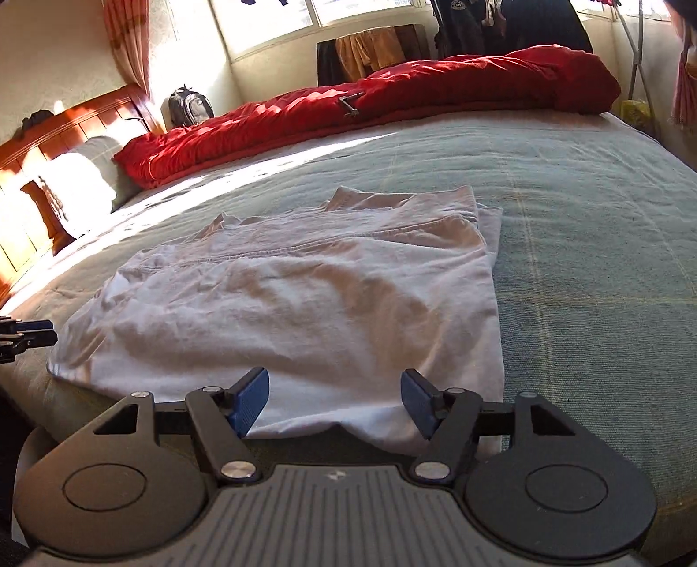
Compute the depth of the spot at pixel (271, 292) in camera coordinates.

It's roughly 25.0 centimeters from the lens.

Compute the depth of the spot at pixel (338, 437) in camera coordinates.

It's roughly 15.1 centimeters from the lens.

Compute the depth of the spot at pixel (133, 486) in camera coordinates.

It's roughly 4.2 centimeters from the lens.

